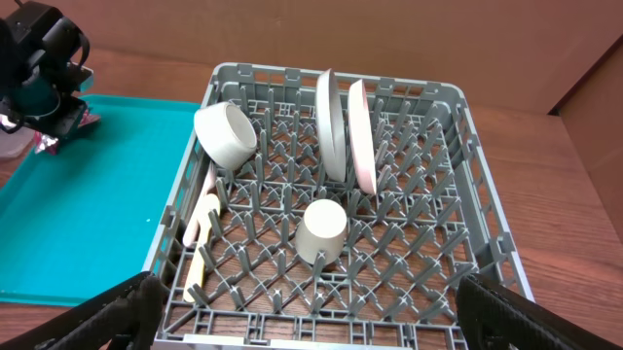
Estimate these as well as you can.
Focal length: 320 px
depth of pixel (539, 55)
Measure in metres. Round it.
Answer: 0.65 metres
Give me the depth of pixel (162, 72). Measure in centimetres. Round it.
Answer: 75 centimetres
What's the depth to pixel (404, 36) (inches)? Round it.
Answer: 26 inches
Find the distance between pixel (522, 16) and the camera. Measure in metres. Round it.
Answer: 0.59 metres
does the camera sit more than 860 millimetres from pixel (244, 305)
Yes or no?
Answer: no
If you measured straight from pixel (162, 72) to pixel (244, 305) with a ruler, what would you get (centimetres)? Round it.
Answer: 58 centimetres
